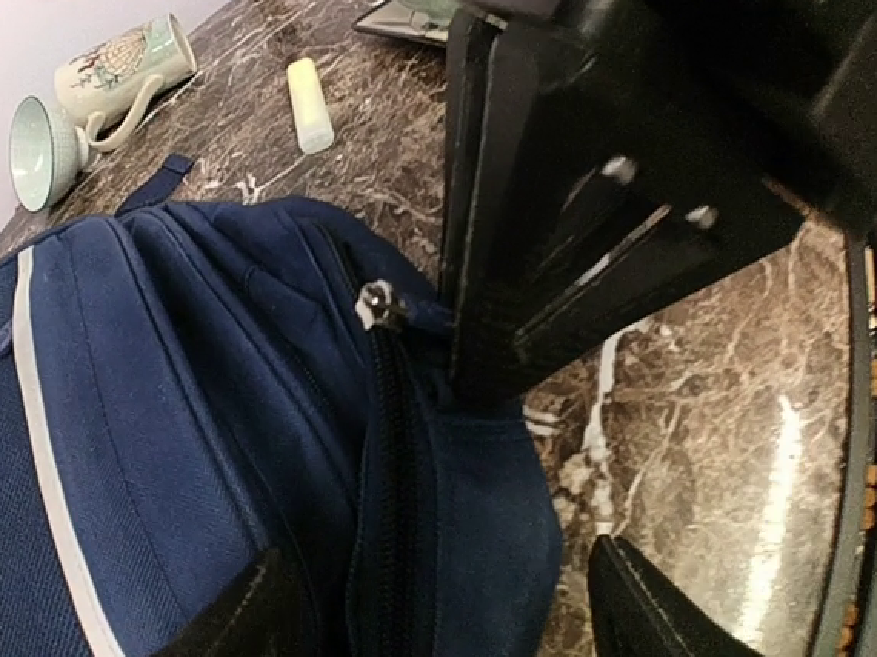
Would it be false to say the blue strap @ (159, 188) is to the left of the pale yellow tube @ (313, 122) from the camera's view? no
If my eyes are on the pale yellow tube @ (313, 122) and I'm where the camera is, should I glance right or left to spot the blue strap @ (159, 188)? left
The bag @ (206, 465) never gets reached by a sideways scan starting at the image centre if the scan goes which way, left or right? right
